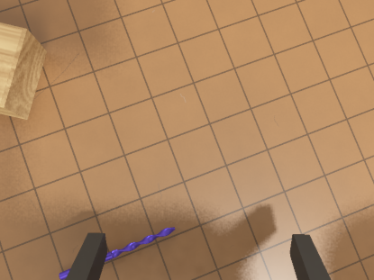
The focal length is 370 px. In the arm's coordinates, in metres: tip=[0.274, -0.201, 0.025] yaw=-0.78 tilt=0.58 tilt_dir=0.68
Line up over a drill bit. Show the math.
Drill bit: at (128, 248)
Where the gripper would land: (195, 237)
Gap right in the image ≈ -0.032 m
Gap up in the image ≈ -0.005 m
Image right, in the arm's axes = (cos(yaw), sin(yaw)) = (cos(-0.78), sin(-0.78)) = (0.711, -0.703)
Image up, in the arm's axes = (-sin(yaw), cos(yaw)) = (0.703, 0.711)
Move = gap right × image right + gap up × image up = -0.032 × (0.711, -0.703) + (-0.005) × (0.703, 0.711) = (-0.026, 0.019) m
Goal = tip + move = (0.274, -0.201) + (-0.026, 0.019) = (0.248, -0.182) m
Distance to move = √((-0.026)² + 0.019²) = 0.032 m
Lined up to begin with (within 0.02 m)? 0.032 ≥ 0.02, so no
